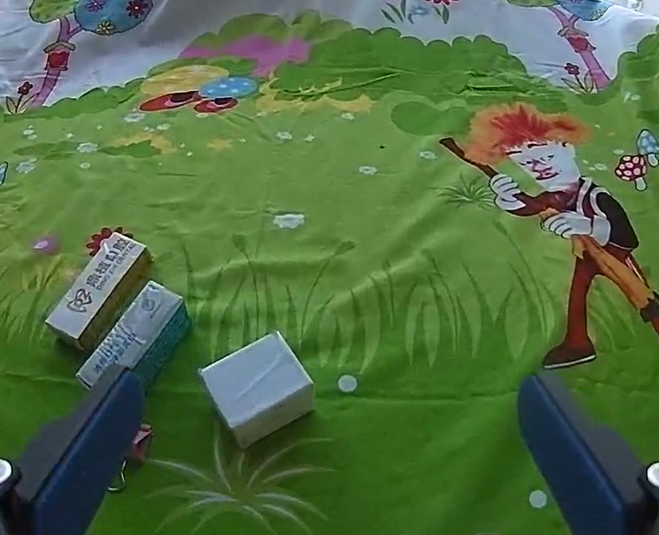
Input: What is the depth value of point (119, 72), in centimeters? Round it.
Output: 47
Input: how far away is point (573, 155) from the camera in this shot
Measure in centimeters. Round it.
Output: 38
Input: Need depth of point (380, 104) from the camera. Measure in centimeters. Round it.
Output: 42
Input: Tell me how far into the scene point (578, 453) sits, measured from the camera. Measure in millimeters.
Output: 82
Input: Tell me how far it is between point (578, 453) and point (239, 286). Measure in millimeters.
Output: 244
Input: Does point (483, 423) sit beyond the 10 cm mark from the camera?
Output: Yes
